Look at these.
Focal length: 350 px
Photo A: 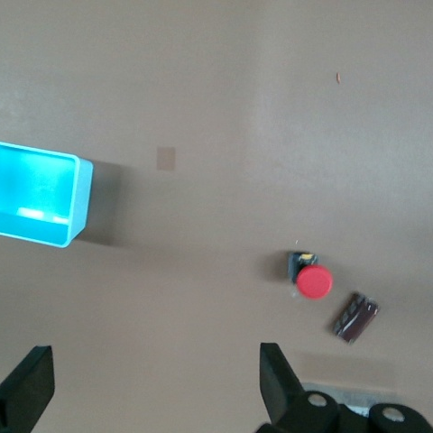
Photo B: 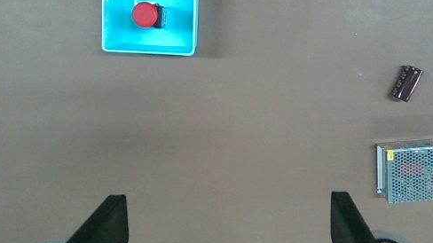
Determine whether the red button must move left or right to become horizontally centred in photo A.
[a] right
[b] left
[b]
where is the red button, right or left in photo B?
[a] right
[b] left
[b]
